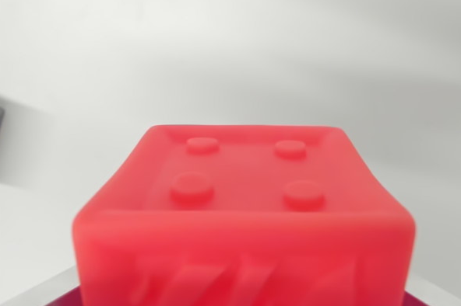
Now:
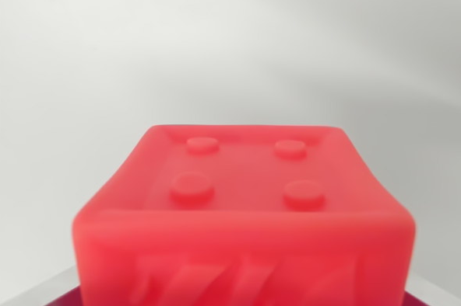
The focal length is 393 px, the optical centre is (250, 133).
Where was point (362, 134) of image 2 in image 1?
[444, 111]
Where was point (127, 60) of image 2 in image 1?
[214, 68]
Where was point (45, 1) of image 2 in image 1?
[135, 22]
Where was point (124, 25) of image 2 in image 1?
[209, 35]
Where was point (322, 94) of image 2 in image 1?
[402, 76]
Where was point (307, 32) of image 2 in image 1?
[383, 18]
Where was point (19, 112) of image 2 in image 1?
[118, 128]
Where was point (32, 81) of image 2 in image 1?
[128, 99]
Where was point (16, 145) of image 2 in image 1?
[117, 160]
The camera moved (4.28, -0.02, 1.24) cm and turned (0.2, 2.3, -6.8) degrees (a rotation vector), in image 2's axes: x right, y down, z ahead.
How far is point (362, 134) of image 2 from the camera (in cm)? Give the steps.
Match in image 1: (444, 111)
Lens distortion: small
Corrected for the turn = (444, 111) rotated by (-0.2, -2.3, 6.8) degrees = (426, 135)
Disparity in x = 426 - 362 = 64 px
Pixels from centre = 426 - 250 = 176 px
Depth = (focal length * move right - pixels from centre * move ahead) / disparity = (393 * 4.28 - 176 * 1.24) / 64 = (1682.04 - 218.24) / 64 = 1463.8 / 64 = 22.9 cm
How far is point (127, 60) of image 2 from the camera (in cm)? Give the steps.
Match in image 1: (214, 68)
Lens distortion: small
Corrected for the turn = (214, 68) rotated by (-0.2, -2.3, 6.8) degrees = (206, 64)
Disparity in x = 206 - 127 = 79 px
Pixels from centre = 206 - 250 = -44 px
Depth = (focal length * move right - pixels from centre * move ahead) / disparity = (393 * 4.28 - (-44) * 1.24) / 79 = (1682.04 - (-54.56)) / 79 = 1736.6 / 79 = 22.0 cm
